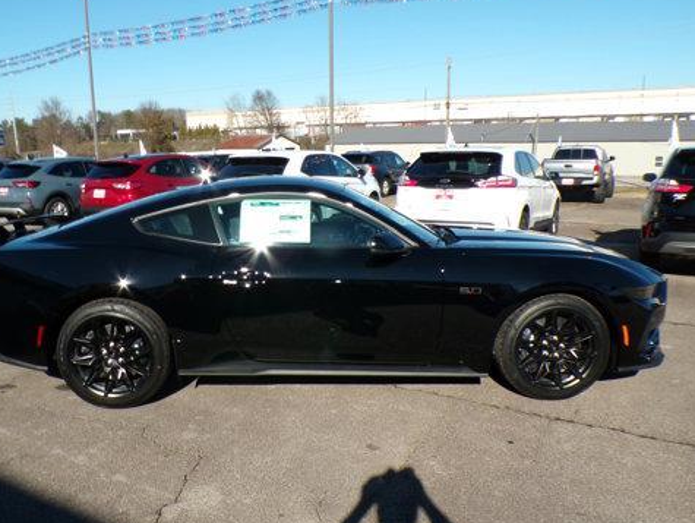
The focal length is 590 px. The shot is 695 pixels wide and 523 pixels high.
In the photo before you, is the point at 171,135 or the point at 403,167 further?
the point at 171,135

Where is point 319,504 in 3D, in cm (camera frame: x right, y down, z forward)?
(-13, 116, 278)

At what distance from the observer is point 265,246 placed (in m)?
3.89

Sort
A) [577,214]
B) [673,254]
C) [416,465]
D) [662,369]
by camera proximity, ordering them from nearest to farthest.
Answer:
[416,465], [662,369], [673,254], [577,214]

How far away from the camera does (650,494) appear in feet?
9.65

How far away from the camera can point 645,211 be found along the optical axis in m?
8.10

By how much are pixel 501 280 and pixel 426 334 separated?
1.94 ft

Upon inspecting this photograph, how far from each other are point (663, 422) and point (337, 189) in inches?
99.4

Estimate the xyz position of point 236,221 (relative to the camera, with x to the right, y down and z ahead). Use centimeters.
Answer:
(-75, -27, 396)

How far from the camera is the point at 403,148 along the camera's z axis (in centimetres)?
5724

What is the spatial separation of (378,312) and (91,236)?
1991mm

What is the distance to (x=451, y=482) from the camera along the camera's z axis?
3.01m

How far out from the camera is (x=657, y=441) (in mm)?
3491

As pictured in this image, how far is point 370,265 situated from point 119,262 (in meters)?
1.64

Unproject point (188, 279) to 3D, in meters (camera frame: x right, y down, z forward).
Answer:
(-1.03, 0.11, 3.74)

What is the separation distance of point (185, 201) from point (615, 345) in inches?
119

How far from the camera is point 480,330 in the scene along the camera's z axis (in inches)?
153

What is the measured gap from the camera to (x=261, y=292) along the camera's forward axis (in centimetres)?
375

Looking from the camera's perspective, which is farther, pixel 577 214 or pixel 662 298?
pixel 577 214

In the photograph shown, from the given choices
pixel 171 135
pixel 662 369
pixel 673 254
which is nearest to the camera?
pixel 662 369

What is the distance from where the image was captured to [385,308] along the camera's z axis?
3785mm

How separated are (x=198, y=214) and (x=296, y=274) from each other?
813 millimetres

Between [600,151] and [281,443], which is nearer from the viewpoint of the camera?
[281,443]
